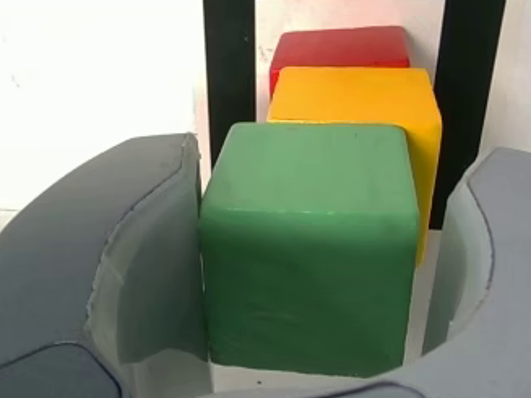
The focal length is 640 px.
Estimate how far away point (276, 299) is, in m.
0.117
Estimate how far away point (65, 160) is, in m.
0.264
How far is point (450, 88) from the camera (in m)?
0.216
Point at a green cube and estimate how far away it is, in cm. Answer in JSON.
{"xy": [309, 223], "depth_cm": 10.9}
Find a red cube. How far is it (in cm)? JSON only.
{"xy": [348, 47], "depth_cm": 19.7}
